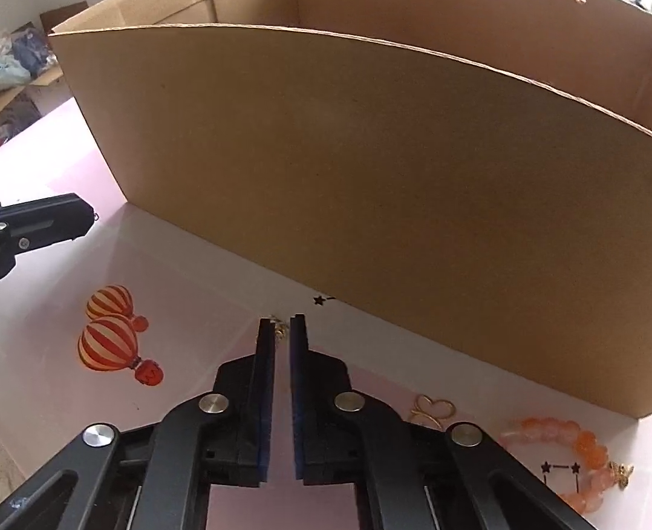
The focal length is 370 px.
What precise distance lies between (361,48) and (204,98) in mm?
52

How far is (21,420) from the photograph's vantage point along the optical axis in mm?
117

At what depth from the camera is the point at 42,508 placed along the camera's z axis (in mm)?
42

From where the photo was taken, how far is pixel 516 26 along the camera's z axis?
191 mm

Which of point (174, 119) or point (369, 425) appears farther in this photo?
point (174, 119)

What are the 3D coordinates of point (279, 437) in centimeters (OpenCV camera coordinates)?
(-1.6, 6.2, 12.4)

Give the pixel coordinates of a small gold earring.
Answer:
(279,323)

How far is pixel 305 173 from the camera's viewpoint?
10.2 centimetres

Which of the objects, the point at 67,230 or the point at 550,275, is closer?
the point at 550,275

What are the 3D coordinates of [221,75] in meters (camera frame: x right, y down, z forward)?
(-0.026, -0.049, 0.084)

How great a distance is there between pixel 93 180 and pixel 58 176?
1.62 inches

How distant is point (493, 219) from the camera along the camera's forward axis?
0.271 ft

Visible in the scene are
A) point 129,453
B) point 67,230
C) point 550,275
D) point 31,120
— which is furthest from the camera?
point 31,120

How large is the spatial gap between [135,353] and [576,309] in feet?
0.538

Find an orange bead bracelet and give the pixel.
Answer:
(572,457)

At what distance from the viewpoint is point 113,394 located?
13.0 centimetres

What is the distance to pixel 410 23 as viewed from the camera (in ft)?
0.747

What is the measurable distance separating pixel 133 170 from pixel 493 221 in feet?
0.508

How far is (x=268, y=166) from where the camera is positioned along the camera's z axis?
0.107m
